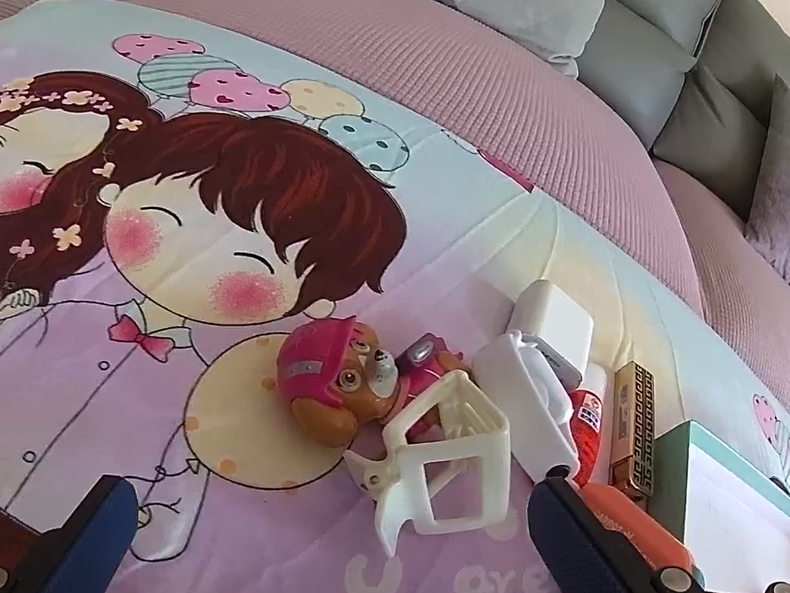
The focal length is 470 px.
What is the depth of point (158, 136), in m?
0.210
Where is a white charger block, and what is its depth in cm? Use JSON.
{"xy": [549, 317], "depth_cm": 20.2}
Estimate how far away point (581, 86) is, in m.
0.594
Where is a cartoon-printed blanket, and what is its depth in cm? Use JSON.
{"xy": [35, 273], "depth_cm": 15.9}
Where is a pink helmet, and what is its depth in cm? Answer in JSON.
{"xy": [313, 351], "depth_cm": 14.7}
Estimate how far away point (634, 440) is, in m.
0.196
